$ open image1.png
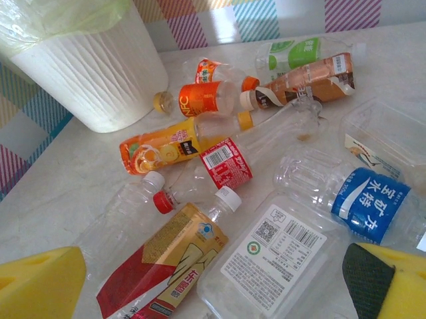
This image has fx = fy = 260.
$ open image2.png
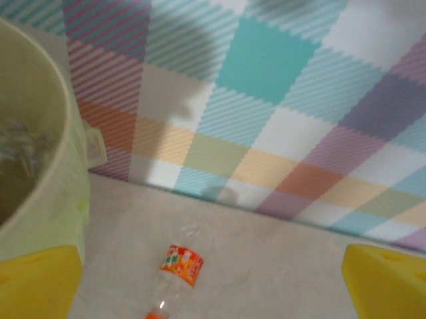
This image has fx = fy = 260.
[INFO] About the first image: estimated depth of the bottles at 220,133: 37.0 cm
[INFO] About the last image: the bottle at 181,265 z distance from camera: 37.5 cm
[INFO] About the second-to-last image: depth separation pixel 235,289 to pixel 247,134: 9.9 cm
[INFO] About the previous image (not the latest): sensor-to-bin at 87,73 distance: 43.0 cm
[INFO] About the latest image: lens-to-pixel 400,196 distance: 46.7 cm
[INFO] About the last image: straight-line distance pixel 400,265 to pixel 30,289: 10.1 cm
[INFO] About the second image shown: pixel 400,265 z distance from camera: 7.2 cm
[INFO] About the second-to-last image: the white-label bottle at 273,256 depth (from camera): 23.8 cm
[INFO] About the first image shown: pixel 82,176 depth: 49.7 cm
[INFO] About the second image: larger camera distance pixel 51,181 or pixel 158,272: Pixel 158,272
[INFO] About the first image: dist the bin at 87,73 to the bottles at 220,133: 25.0 cm
